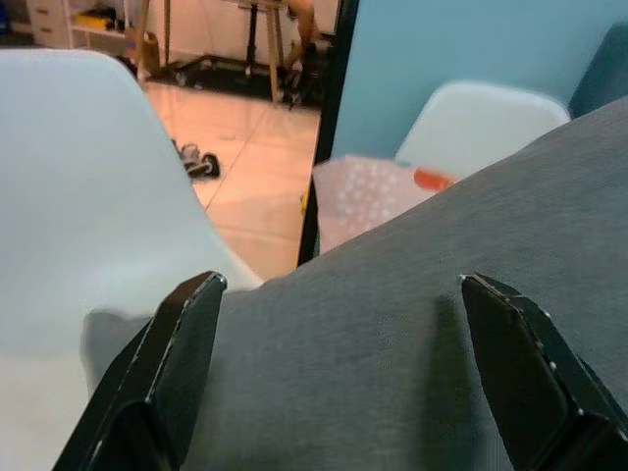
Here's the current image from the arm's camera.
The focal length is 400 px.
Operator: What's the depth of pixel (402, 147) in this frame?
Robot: 680 millimeters
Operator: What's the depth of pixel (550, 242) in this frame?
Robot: 117 millimeters
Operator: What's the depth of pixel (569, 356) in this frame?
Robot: 75 millimeters
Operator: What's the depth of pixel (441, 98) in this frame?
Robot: 666 millimeters
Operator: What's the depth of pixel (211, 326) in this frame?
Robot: 99 millimeters
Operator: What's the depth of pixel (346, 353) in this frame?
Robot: 127 millimeters
